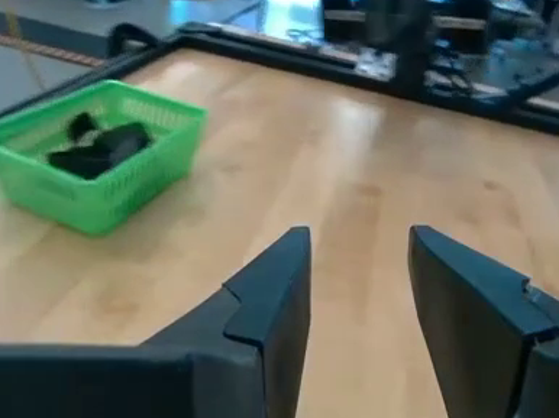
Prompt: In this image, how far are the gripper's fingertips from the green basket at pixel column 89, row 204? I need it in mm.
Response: 265 mm

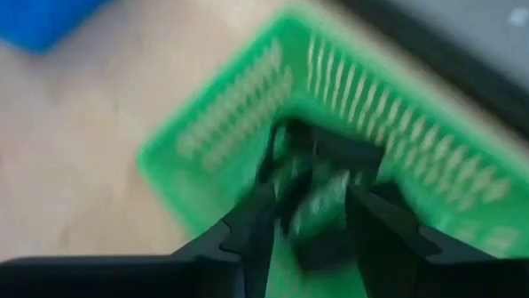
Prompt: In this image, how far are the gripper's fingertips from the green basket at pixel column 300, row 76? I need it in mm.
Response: 95 mm

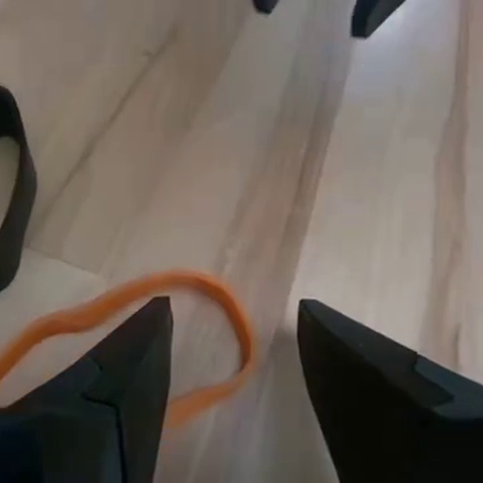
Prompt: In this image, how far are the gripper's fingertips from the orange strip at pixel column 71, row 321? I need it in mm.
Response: 41 mm

